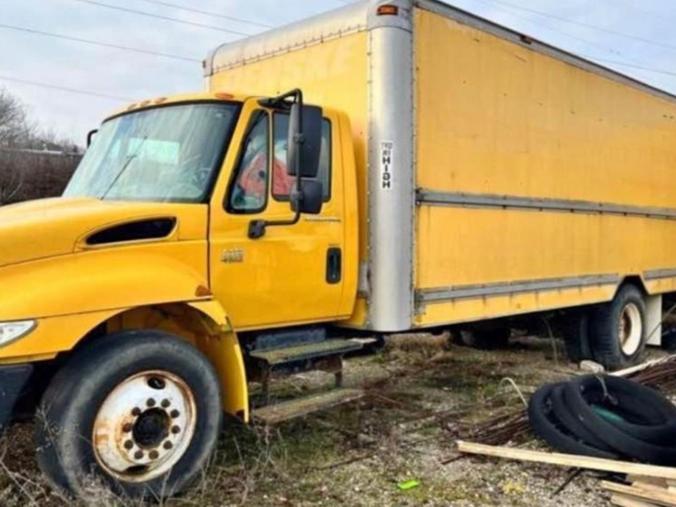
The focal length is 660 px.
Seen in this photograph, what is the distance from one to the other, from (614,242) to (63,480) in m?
6.32

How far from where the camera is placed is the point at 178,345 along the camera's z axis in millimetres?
4032

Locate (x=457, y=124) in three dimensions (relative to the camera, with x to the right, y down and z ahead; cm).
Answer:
(101, -109, 556)

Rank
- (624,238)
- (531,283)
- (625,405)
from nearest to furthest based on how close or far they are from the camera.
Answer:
1. (625,405)
2. (531,283)
3. (624,238)

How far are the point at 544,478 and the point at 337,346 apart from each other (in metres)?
1.71

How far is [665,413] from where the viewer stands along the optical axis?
497 cm

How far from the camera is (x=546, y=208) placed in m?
6.56

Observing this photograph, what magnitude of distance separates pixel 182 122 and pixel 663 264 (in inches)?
270

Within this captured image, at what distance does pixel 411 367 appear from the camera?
8.16 metres

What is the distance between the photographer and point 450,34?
5466 millimetres

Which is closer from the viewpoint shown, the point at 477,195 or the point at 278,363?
the point at 278,363

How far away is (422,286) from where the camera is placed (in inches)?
208

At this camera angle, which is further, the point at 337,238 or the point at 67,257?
the point at 337,238

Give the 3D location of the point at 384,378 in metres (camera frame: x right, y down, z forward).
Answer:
(0.53, 1.41, 7.53)

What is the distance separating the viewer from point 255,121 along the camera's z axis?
15.0ft

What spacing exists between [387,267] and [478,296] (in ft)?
3.78

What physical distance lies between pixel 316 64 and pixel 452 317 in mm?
2378

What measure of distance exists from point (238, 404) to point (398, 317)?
1.42m

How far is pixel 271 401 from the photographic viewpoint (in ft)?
17.5

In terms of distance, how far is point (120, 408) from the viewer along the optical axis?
3821 mm

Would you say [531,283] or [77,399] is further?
[531,283]

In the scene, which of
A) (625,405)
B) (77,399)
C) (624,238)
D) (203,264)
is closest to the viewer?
(77,399)

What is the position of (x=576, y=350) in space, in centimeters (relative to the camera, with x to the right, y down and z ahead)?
(297, 120, 816)
